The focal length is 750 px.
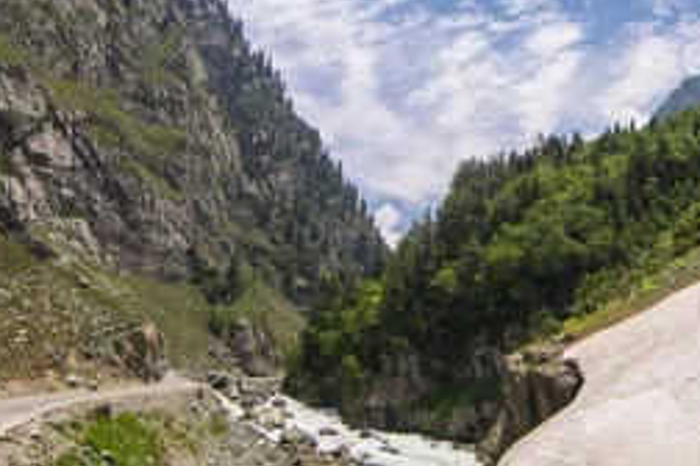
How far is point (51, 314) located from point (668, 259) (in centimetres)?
4492

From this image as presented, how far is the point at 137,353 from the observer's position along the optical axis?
7379 cm

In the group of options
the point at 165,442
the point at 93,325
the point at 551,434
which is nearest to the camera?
the point at 551,434

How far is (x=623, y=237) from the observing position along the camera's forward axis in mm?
65332

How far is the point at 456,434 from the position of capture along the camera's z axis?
69.0m

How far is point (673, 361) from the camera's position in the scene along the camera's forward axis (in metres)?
27.7

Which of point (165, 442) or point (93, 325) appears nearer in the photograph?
point (165, 442)

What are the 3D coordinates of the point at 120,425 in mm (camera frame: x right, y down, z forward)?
(-9499, 8460, 37830)

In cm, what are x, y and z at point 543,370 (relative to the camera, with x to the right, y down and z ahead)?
(1004, 704, 3787)

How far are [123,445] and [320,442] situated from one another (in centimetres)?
2784

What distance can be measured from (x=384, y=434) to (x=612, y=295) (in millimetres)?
31330

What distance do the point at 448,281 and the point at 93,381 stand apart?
109 feet

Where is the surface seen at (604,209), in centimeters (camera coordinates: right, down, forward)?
(2564, -225, 7203)

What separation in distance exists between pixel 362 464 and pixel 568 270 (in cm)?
2988

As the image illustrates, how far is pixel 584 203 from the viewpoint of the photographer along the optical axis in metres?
73.8

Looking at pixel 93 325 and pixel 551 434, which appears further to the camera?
pixel 93 325

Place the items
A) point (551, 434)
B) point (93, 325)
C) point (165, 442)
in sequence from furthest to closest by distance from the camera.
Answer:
point (93, 325), point (165, 442), point (551, 434)

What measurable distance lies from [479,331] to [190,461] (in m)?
39.7

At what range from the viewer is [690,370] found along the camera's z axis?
25.5 meters

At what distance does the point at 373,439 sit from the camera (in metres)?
67.2

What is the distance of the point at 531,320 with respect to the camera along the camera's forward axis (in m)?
67.9

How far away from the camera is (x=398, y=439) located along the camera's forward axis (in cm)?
7046
